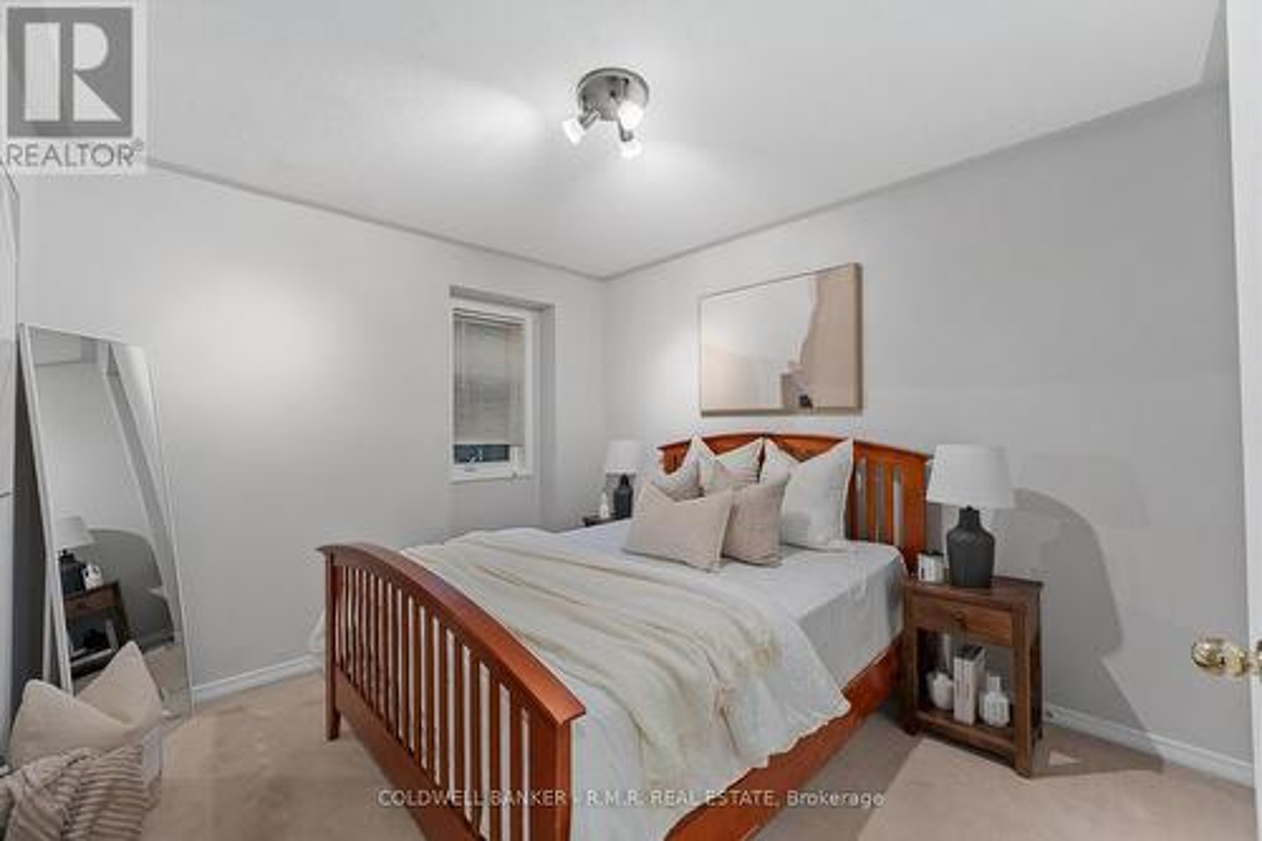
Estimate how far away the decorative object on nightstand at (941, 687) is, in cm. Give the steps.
Edge pixels: (939, 670), (939, 709)
Real size ≈ 16.6 cm
Apparent size = 709 - 670 = 39 px
Focal length ≈ 540 px
Distance = focal length * real size / apparent size = 540 * 16.6 / 39 = 229.8 cm
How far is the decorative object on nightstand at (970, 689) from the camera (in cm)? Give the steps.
Edge pixels: (968, 644), (968, 725)
Real size ≈ 33.0 cm
Apparent size = 725 - 644 = 81 px
Distance = focal length * real size / apparent size = 540 * 33.0 / 81 = 220.0 cm
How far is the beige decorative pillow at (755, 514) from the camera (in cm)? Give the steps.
Edge pixels: (760, 482), (754, 565)
Real size ≈ 36.6 cm
Apparent size = sqrt((760 - 754)^2 + (565 - 482)^2) = 83 px
Distance = focal length * real size / apparent size = 540 * 36.6 / 83 = 238.1 cm
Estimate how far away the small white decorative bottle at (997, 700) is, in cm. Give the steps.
Edge pixels: (995, 673), (995, 727)
Real size ≈ 21.7 cm
Apparent size = 727 - 673 = 54 px
Distance = focal length * real size / apparent size = 540 * 21.7 / 54 = 217.0 cm
